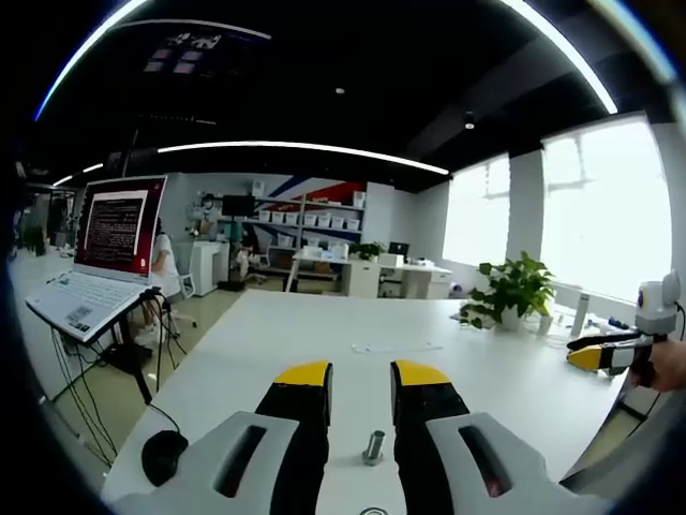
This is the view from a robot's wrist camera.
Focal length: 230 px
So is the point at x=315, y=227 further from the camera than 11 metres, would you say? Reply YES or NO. NO
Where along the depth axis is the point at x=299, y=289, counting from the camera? 4.13 metres
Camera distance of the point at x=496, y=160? 3.01 metres
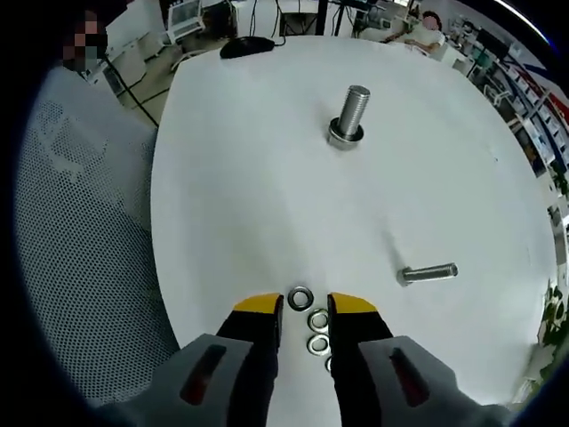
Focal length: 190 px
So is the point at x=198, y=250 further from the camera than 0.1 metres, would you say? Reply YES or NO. YES
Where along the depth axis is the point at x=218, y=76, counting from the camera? 0.24 metres
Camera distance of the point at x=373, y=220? 0.16 metres
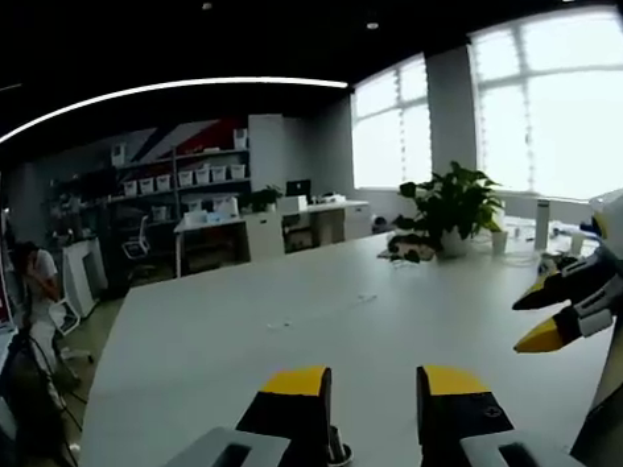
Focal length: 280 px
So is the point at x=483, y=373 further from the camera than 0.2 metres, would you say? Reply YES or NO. YES
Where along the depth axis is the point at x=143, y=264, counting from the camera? 4.32 metres
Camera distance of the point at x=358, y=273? 0.91 metres
